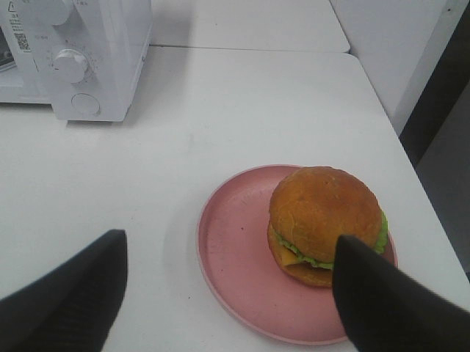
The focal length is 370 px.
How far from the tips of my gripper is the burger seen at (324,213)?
I'd put it at 19.4 centimeters.

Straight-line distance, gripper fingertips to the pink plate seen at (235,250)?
Distance is 27.4 centimeters.

